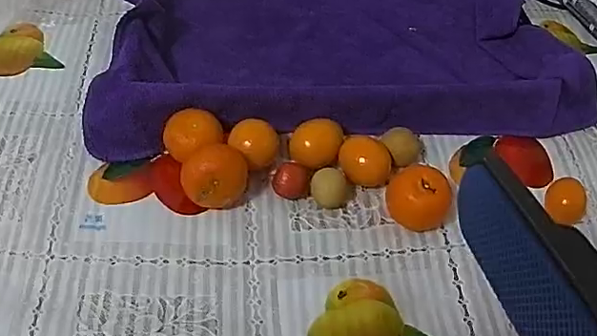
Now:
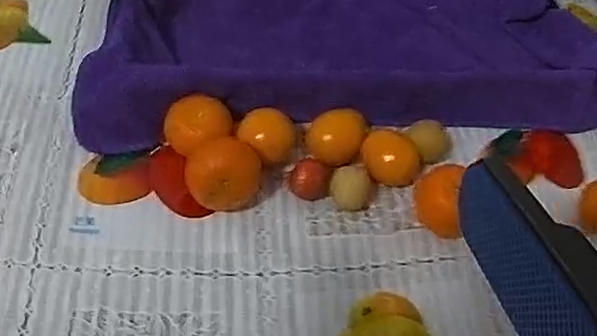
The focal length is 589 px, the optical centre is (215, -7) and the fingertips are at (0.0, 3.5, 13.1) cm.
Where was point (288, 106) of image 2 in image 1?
[273, 117]
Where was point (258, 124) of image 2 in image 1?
[246, 133]
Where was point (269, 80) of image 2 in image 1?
[259, 96]
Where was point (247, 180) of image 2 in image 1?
[235, 182]
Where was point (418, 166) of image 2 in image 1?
[390, 168]
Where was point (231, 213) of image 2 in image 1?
[221, 210]
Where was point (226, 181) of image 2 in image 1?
[216, 182]
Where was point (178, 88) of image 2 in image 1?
[177, 103]
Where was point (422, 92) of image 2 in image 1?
[399, 103]
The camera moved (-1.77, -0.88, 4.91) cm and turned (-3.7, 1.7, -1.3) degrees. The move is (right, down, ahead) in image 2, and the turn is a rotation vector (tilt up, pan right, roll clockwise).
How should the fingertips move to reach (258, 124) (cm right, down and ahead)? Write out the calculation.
Match in image 1: (246, 133)
Lens distortion: small
Without the rotation = (246, 133) rotated by (3.7, -1.7, 1.3) degrees = (225, 94)
Parallax in x = 225 - 258 = -33 px
Pixels from centre = 225 - 215 = 10 px
Depth = (focal length × move right - pixels from centre × move ahead) / parallax = (589 × (-1.77) - 10 × 4.91) / (-33) = (-1042.53 - 49.1) / (-33) = -1091.63 / (-33) = 33.1 cm
Right of the camera ≈ 2.5 cm
Down from the camera ≈ 7.5 cm
Offset = (right, down, depth) - fingertips = (2.5, 7.5, 33.1) - (0.0, 3.5, 13.1) = (2.5, 4.0, 20.0) cm
Between the fingers? no
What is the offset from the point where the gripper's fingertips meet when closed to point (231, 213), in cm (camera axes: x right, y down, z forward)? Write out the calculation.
Match in image 1: (221, 210)
Lens distortion: small
Without the rotation = (221, 210) rotated by (3.7, -1.7, 1.3) degrees = (199, 168)
Parallax in y = 168 - 213 = -45 px
Pixels from centre = 168 - (-7) = 175 px
Depth = (focal length × move down - pixels from centre × move ahead) / parallax = (589 × (-0.88) - 175 × 4.91) / (-45) = (-518.32 - 859.25) / (-45) = -1377.57 / (-45) = 30.6 cm
Right of the camera ≈ 0.9 cm
Down from the camera ≈ 12.0 cm
Offset = (right, down, depth) - fingertips = (0.9, 12.0, 30.6) - (0.0, 3.5, 13.1) = (0.9, 8.5, 17.5) cm
Between the fingers? no
